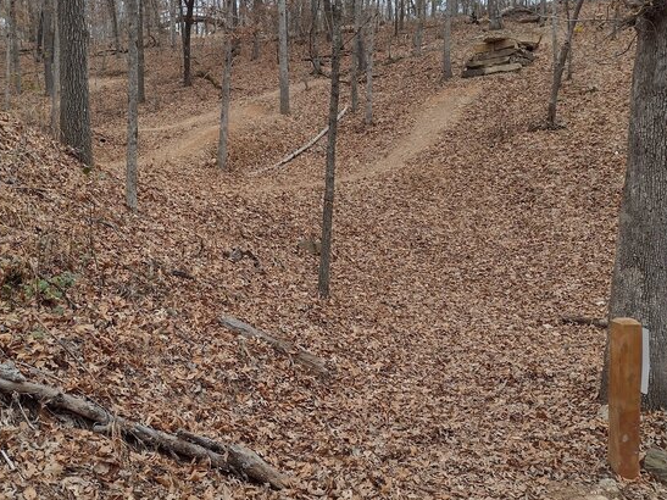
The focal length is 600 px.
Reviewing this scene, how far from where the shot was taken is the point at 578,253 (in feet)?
37.2

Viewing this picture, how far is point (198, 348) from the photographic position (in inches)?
240

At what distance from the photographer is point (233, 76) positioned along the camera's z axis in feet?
93.5

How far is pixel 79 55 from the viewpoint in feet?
30.9

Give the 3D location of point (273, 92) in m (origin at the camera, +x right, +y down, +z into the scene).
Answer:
(-2.52, -6.61, 24.79)

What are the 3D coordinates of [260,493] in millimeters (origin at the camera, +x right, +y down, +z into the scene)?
(-544, 1791, 4398)

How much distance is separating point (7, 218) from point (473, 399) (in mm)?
5516

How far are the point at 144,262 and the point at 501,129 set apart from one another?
44.2 feet

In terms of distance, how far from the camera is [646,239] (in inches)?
217

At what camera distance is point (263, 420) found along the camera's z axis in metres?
5.45

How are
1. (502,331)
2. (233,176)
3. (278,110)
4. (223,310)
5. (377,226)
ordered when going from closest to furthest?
(223,310)
(502,331)
(377,226)
(233,176)
(278,110)

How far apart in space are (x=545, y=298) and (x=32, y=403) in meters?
7.96

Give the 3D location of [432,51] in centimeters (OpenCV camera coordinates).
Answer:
(445, -901, 2738)

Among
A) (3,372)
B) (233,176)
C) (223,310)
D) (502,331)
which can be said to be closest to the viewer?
(3,372)

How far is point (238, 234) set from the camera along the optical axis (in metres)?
10.5

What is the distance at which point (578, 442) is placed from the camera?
5504 millimetres

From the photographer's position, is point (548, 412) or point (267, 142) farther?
point (267, 142)

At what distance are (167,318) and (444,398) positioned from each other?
3171mm

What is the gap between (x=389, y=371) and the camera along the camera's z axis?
735 cm

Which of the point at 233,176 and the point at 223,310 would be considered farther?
the point at 233,176

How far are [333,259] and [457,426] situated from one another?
551 cm

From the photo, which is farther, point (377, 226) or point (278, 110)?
point (278, 110)

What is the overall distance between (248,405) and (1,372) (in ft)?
7.20
